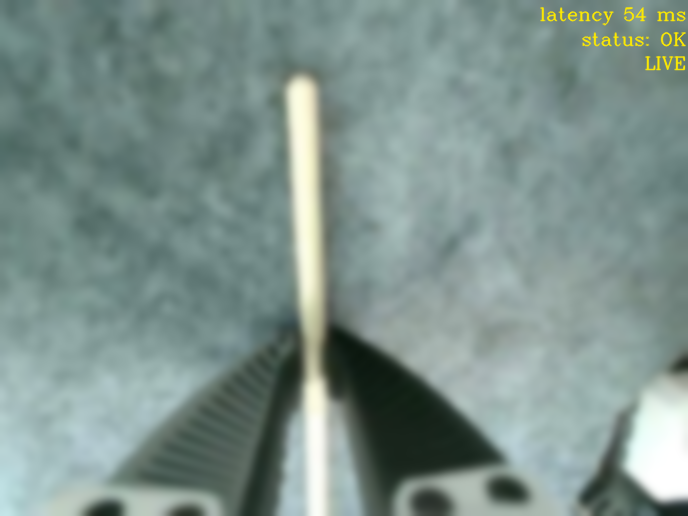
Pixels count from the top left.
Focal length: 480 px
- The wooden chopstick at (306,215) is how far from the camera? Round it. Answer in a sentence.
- The camera is separated from the wooden chopstick at (306,215) by 11cm.
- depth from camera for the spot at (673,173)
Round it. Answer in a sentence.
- The spot at (673,173) sits 13cm from the camera.
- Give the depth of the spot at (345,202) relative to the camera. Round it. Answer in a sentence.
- Relative to the camera, the spot at (345,202) sits at a depth of 11cm.
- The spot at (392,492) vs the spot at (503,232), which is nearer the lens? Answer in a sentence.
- Weighing the spot at (392,492) against the spot at (503,232) for camera distance, the nearer is the spot at (392,492).
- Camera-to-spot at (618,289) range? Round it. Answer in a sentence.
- In this image, the depth of the spot at (618,289) is roughly 15cm.
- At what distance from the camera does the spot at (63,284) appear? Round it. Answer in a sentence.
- From where the picture was taken, the spot at (63,284) is about 10cm away.
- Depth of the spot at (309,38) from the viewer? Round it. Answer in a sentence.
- The range from the camera to the spot at (309,38) is 9cm.
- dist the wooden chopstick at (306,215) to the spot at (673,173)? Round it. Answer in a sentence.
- Taking depth into account, the wooden chopstick at (306,215) and the spot at (673,173) are 10cm apart.
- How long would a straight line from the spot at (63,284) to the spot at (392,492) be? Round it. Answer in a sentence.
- The spot at (63,284) and the spot at (392,492) are 8cm apart.
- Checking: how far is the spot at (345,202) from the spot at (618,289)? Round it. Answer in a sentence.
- The straight-line distance between the spot at (345,202) and the spot at (618,289) is 10cm.
